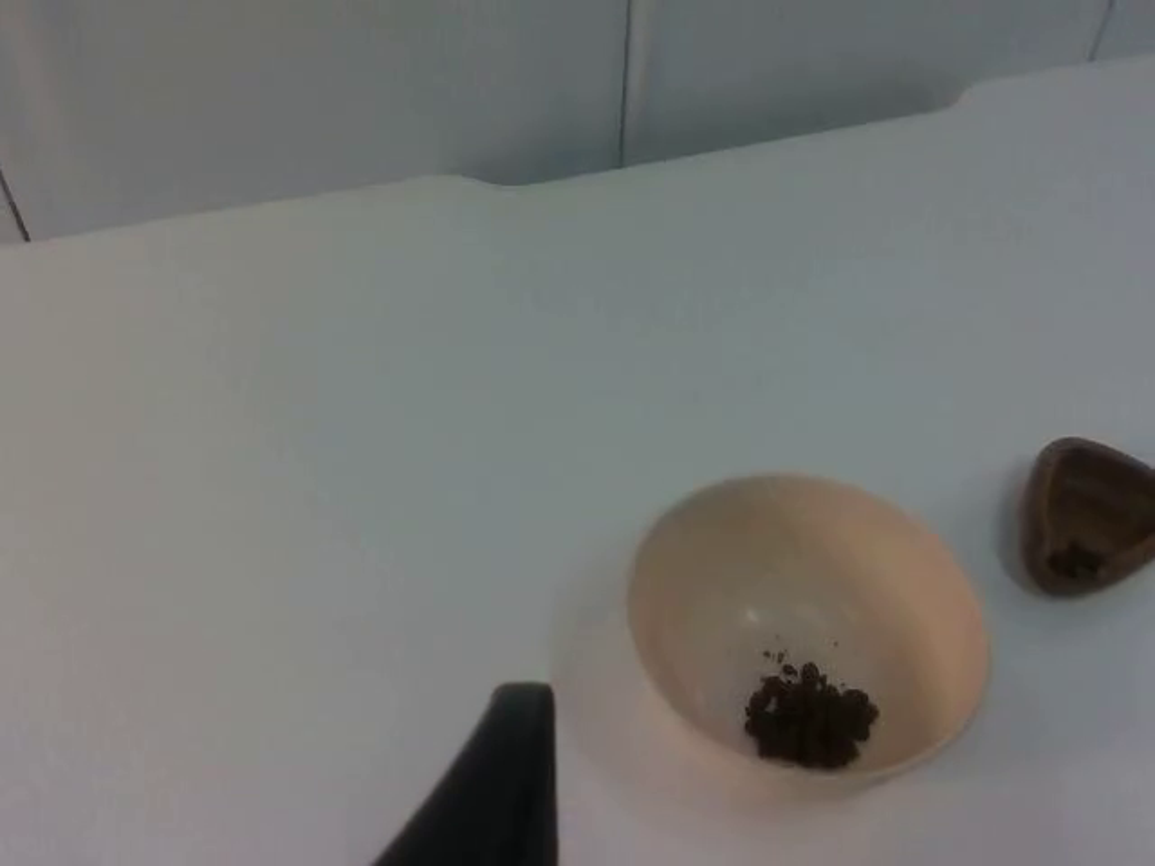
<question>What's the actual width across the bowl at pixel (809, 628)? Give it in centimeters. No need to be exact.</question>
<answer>13cm, roughly.</answer>
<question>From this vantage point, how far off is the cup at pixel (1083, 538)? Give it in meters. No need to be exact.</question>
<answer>About 0.55m from the camera.</answer>
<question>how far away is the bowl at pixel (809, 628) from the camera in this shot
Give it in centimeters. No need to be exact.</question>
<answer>Its depth is about 51cm.</answer>
